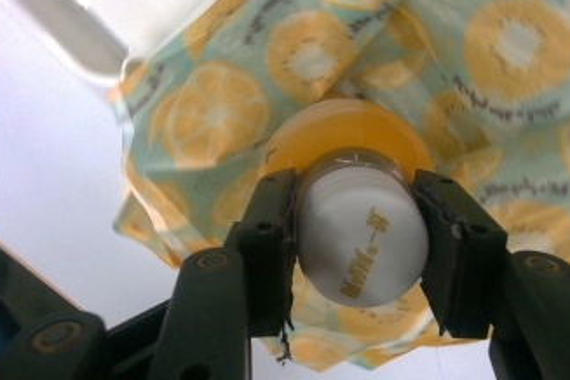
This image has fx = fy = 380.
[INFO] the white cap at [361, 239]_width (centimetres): 2.9
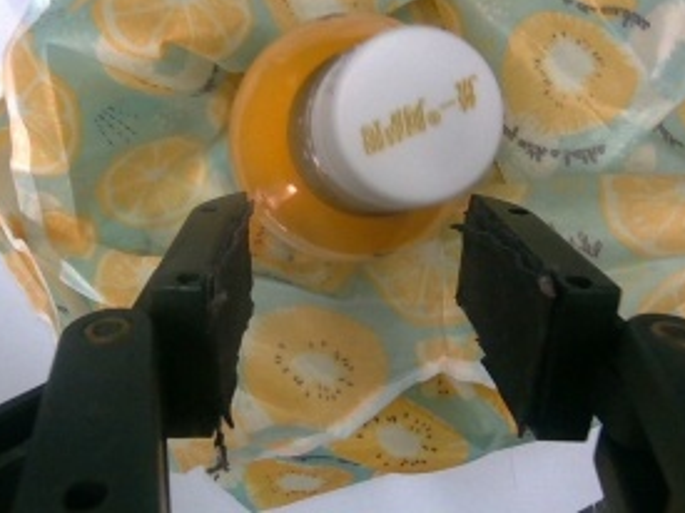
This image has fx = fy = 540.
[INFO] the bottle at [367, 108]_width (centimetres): 5.2
